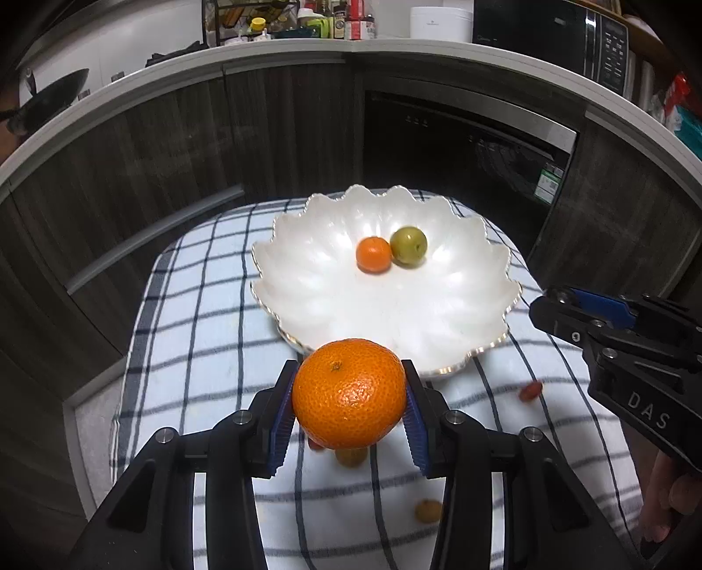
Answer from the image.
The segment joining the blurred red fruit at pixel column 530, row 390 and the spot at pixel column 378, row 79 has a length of 78.6 centimeters.
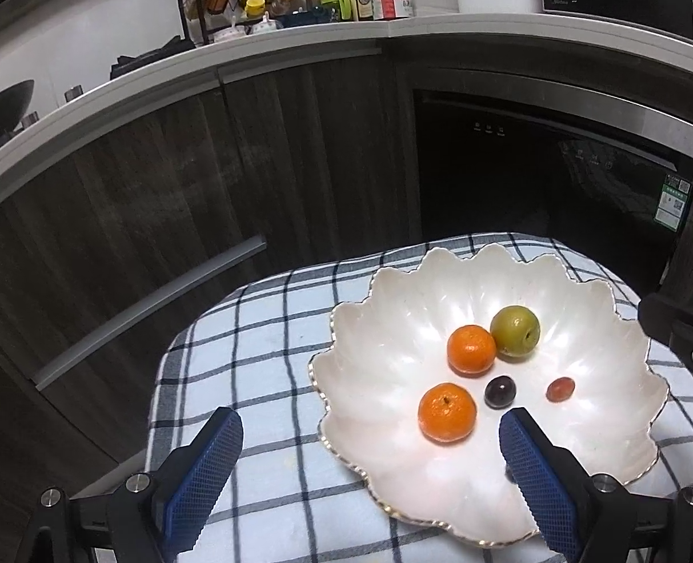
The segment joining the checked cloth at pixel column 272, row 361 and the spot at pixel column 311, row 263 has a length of 47.2 centimeters.
